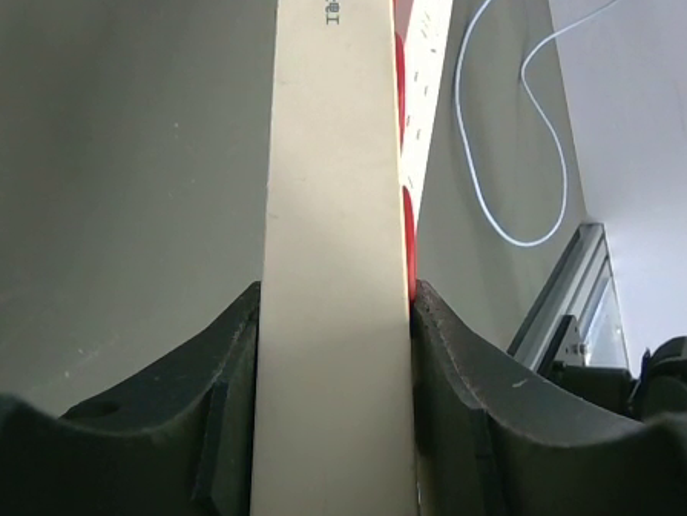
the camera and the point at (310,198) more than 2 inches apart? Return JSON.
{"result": true}
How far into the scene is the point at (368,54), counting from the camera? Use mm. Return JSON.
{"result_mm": 137}
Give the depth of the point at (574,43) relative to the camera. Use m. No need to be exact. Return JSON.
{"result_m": 0.68}
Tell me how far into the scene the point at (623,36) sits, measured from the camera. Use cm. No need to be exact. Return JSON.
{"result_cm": 65}
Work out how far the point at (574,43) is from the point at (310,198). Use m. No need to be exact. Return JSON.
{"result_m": 0.66}
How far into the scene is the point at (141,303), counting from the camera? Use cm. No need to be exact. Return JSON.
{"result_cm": 20}
